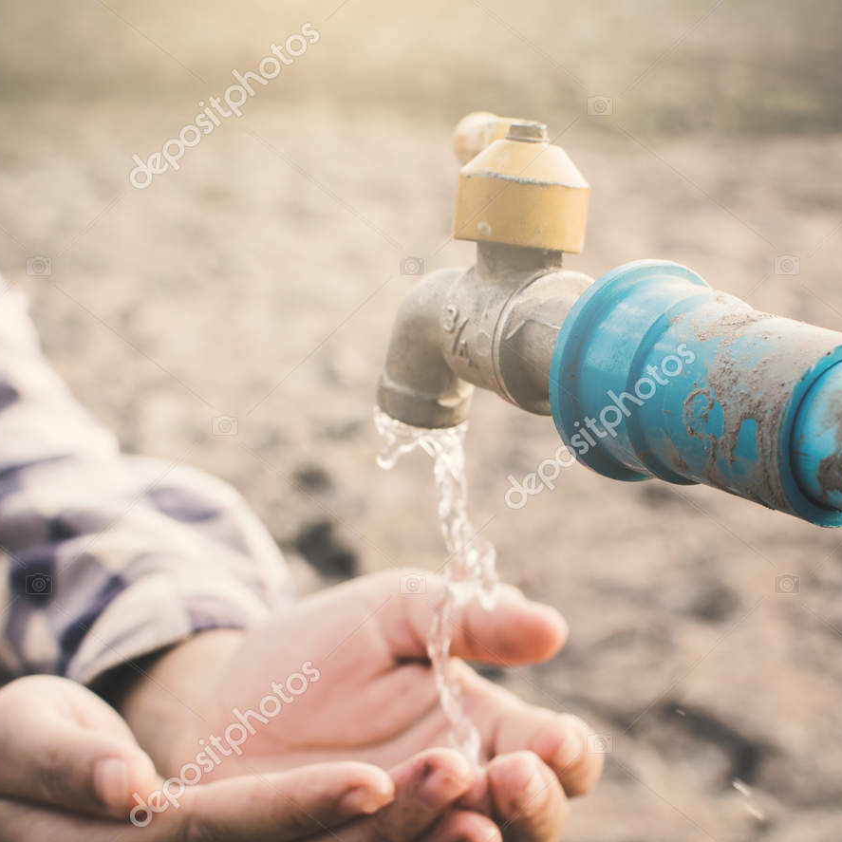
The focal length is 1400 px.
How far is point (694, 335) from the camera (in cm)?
33.6
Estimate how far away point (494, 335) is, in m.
0.393
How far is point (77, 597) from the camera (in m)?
0.555
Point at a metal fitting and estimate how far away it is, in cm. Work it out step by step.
Location: (495, 289)
Endpoints: (440, 426), (544, 125)
Apparent size = sqrt((544 - 440)**2 + (426 - 125)**2) = 318 px
Real size ~ 9.0 cm
Depth = focal length * real size / apparent size = 1400 * 9.0 / 318 = 39.6 cm
